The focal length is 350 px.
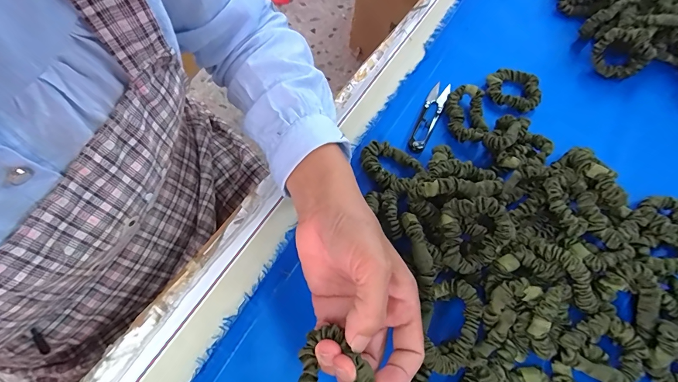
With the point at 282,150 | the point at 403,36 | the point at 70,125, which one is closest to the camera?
the point at 70,125

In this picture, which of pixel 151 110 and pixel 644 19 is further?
pixel 644 19

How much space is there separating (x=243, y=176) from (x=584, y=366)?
0.380m

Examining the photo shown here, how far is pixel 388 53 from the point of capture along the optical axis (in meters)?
0.433

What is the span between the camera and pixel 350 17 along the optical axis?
4.642 ft

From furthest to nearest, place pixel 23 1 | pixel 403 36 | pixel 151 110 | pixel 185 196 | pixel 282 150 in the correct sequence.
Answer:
pixel 403 36, pixel 185 196, pixel 282 150, pixel 151 110, pixel 23 1

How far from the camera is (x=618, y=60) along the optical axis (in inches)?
17.63

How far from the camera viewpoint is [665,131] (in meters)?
0.429

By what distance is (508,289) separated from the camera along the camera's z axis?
28.9 centimetres

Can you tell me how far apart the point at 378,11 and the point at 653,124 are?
852mm

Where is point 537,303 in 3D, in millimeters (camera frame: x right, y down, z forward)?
(165, 93, 289)

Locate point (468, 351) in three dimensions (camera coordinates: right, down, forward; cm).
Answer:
(10.7, 13.2, 28.5)

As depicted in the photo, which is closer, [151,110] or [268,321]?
[151,110]

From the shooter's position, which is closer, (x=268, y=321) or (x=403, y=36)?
(x=268, y=321)

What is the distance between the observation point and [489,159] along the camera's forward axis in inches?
15.14

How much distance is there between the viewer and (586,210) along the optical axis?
0.321m

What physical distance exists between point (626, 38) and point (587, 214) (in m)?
0.248

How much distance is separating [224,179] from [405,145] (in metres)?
0.222

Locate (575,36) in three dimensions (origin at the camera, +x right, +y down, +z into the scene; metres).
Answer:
(0.316, -0.206, 0.463)

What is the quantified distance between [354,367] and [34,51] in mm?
248

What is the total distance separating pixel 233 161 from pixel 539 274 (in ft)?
1.166

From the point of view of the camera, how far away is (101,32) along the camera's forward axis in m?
0.204

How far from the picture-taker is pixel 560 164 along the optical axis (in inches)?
14.08
